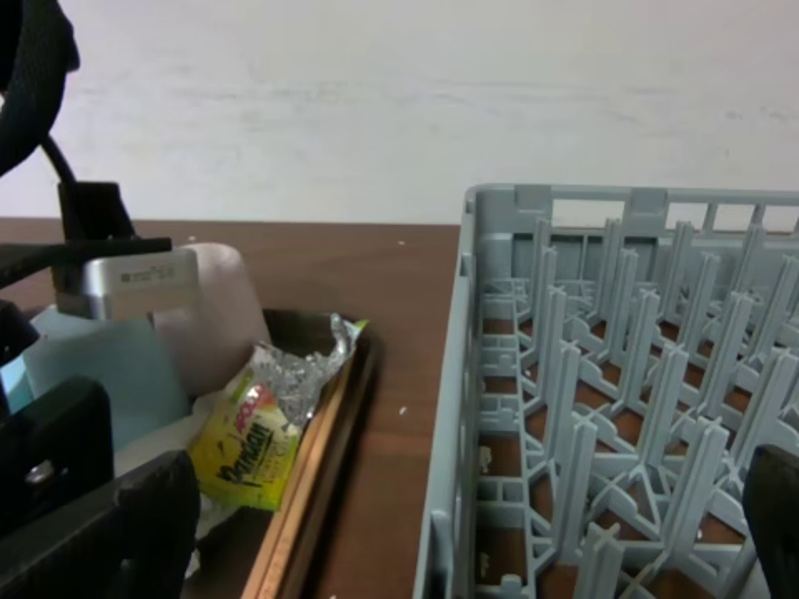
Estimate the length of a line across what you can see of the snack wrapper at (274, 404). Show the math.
Physical span ~ 5.0 cm
Opposite edges: (229, 383), (307, 420)
Apparent span = sqrt((307 - 229)**2 + (420 - 383)**2) = 86 px
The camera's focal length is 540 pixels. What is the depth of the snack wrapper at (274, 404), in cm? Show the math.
Distance from the camera = focal length * physical span / apparent span = 540 * 5.0 / 86 = 31.4 cm
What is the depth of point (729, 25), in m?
0.51
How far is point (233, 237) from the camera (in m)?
0.58
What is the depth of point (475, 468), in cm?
28.6
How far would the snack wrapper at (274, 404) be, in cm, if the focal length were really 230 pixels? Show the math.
Distance from the camera = focal length * physical span / apparent span = 230 * 5.0 / 86 = 13.4 cm
